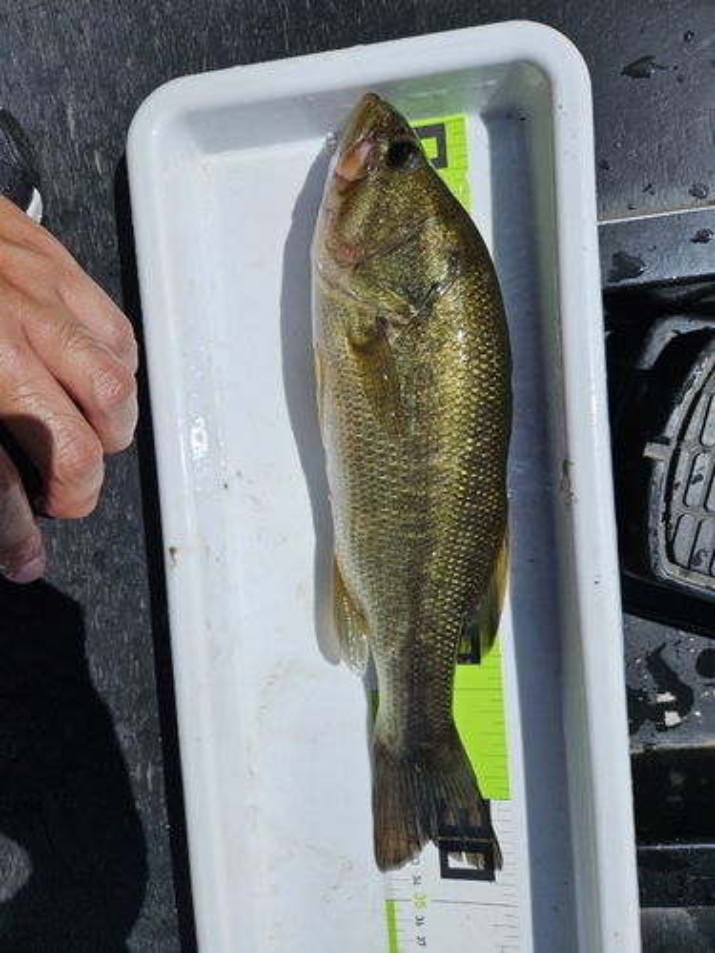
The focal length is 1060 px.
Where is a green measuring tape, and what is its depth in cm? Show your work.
Pixel: (487, 671)
Edges: (447, 117), (487, 797)
Size in the image = √((487 - 447)² + (797 - 117)²) = 681 px
True size ≈ 31.7 cm
Depth = focal length · true size / size in the image = 1060 · 31.7 / 681 = 49.3 cm
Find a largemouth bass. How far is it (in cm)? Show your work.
Pixel: (410, 466)
Edges: (382, 100), (439, 843)
Size in the image = √((439 - 382)² + (843 - 100)²) = 745 px
True size ≈ 31.6 cm
Depth = focal length · true size / size in the image = 1060 · 31.6 / 745 = 45.0 cm
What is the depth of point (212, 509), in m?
0.501
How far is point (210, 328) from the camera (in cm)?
50.5
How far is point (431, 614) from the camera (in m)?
0.459
